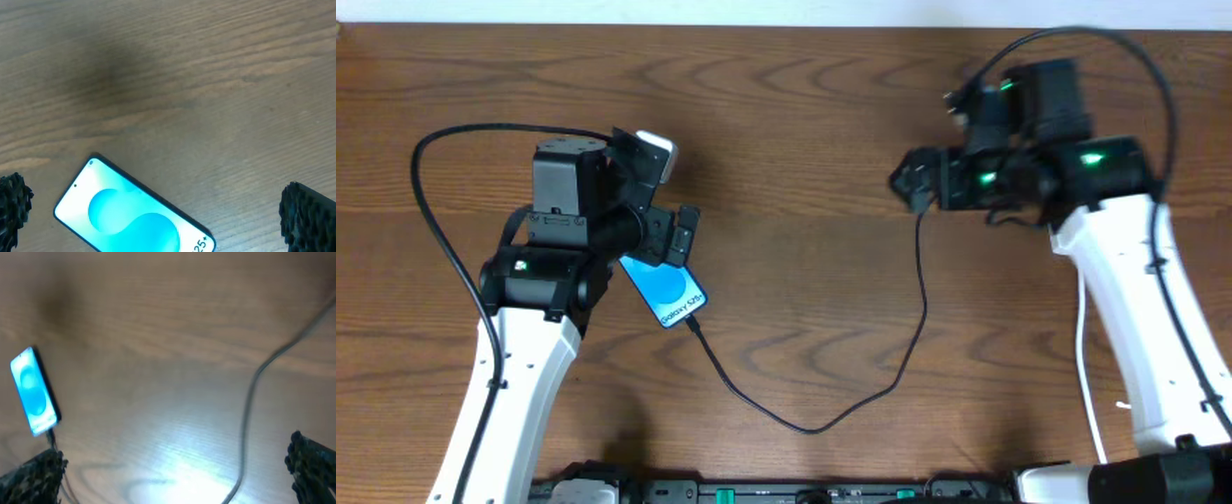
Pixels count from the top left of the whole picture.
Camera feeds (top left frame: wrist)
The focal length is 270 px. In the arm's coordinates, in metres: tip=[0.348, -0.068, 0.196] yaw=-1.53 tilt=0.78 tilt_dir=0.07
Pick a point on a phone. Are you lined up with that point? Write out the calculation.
Phone: at (136, 215)
Spot straight below the gripper: (157, 195)
Error right in the picture ≈ -0.021 m
Error up in the picture ≈ -0.019 m
Picture right, in the arm's axes = (cos(yaw), sin(yaw)) = (cos(-1.53), sin(-1.53)) = (0.041, -0.999)
Picture up, in the arm's axes = (-sin(yaw), cos(yaw)) = (0.999, 0.041)
Move = error right × picture right + error up × picture up = -0.021 × (0.041, -0.999) + (-0.019) × (0.999, 0.041) = (-0.020, 0.020) m
Target = tip + move = (0.348, -0.068) + (-0.020, 0.020) = (0.328, -0.048) m
Length of the move = √((-0.020)² + 0.020²) = 0.028 m
Lined up (within 0.02 m)? 0.028 ≥ 0.02, so no
